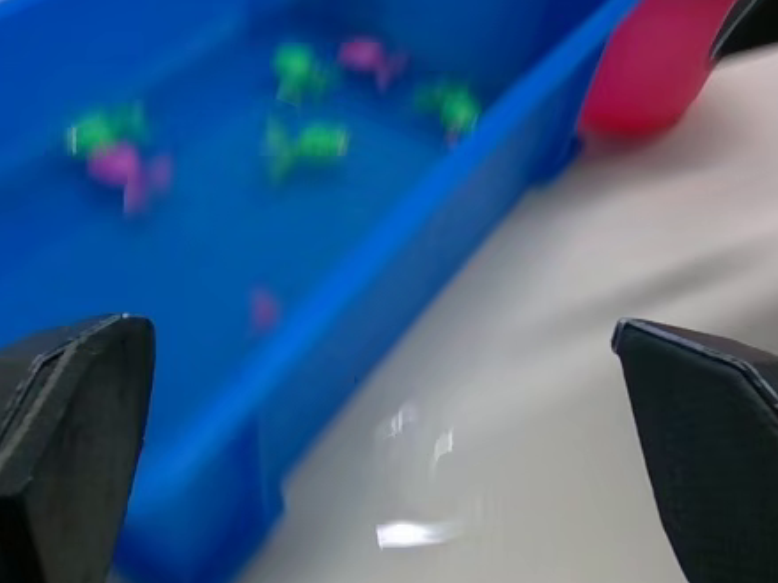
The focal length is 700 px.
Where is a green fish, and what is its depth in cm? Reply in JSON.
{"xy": [321, 142], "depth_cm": 31.8}
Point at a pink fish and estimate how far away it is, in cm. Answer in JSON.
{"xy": [116, 167], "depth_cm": 30.0}
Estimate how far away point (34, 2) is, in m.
0.271
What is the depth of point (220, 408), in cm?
16.1
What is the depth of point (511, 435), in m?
0.248
